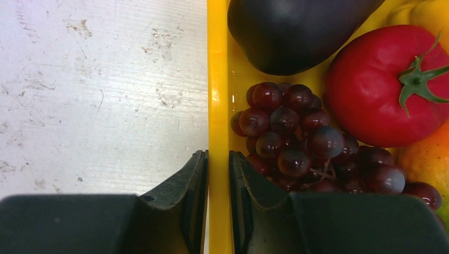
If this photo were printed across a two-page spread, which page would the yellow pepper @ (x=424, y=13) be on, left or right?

Right.

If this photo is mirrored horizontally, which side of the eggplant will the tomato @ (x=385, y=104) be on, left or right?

Left.

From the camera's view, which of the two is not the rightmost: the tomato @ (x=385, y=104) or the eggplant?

The eggplant.

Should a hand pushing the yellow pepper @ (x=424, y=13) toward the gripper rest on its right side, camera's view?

Yes.

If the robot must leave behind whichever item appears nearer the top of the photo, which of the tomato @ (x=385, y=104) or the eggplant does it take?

The tomato.

